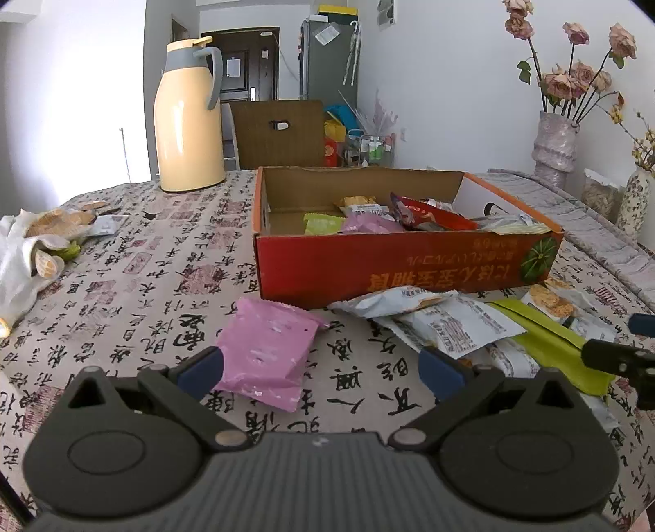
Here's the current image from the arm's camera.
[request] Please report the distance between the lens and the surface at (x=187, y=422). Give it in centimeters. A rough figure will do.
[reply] It's about 6 centimeters away.
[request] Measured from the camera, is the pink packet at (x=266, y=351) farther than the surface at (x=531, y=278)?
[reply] no
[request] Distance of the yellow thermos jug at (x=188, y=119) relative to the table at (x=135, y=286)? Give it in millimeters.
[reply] The distance is about 367 millimeters.
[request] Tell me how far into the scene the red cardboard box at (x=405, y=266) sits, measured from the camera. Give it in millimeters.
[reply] Looks like 243 millimeters.
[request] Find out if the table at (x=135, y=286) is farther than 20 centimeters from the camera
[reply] yes
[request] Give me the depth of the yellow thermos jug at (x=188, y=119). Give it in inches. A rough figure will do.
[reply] Roughly 19 inches from the viewpoint.
